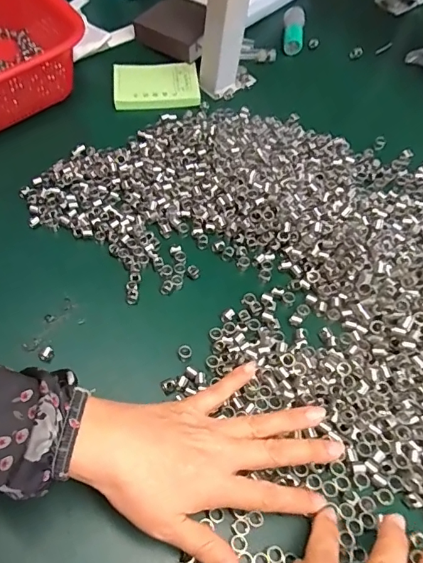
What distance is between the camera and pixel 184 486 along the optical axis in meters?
0.261

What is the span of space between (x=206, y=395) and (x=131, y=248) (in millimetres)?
161

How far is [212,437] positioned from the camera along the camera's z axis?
294 mm

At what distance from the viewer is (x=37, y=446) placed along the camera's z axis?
0.232 metres

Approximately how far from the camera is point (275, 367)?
363mm

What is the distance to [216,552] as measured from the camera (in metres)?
0.261

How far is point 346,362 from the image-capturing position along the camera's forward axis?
1.230ft

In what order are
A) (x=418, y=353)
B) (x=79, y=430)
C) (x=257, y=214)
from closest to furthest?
1. (x=79, y=430)
2. (x=418, y=353)
3. (x=257, y=214)

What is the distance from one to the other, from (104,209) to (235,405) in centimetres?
22.2

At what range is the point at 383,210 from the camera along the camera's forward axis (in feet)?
1.584

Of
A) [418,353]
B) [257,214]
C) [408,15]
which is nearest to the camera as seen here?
[418,353]

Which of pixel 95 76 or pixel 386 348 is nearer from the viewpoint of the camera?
pixel 386 348

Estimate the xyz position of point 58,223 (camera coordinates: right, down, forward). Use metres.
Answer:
(-0.148, -0.053, 0.430)

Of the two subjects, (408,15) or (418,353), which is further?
(408,15)

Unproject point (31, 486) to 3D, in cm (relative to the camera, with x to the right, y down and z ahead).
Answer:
(-10.0, 11.4, 23.6)

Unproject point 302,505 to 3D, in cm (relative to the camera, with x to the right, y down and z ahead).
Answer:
(5.4, 14.3, 30.1)

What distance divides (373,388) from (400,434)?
3.5 centimetres

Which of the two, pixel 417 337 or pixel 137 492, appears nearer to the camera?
pixel 137 492

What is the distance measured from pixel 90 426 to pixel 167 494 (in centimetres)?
5.8

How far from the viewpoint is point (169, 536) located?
0.255m

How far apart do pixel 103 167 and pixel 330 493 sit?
0.347 m

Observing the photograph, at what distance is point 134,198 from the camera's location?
0.454m

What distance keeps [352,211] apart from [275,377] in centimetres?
18.5
